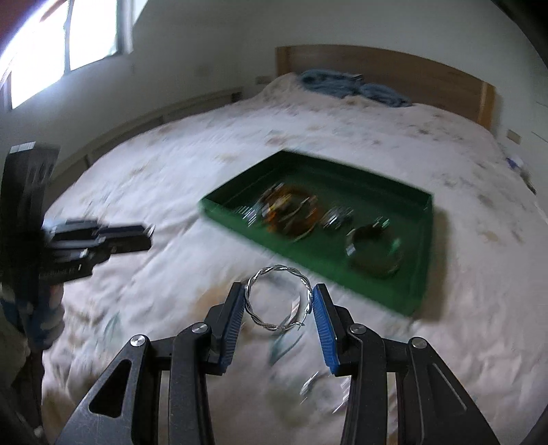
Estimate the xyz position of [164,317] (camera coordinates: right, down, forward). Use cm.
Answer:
(-12.0, 8.9, 18.7)

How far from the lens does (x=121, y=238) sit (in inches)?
5.60

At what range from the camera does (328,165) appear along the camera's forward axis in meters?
0.370

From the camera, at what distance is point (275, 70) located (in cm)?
152.7

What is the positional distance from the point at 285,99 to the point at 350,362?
1456 mm

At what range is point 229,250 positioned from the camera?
254mm

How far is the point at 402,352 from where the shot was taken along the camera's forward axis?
0.065m

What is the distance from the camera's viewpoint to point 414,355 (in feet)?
0.189

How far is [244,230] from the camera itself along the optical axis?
0.827 feet

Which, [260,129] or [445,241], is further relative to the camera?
[260,129]

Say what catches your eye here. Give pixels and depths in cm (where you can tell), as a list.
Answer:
- twisted silver hoop (278, 299)
- tray (342, 270): 19.2 cm

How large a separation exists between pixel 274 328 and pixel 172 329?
10.3 cm

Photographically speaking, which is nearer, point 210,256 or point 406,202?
point 210,256

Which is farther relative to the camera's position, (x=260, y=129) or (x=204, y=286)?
(x=260, y=129)

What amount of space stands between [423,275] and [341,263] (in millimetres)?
96

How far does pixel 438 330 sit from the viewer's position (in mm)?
152

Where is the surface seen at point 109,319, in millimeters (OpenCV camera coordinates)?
(-206, 105, 180)
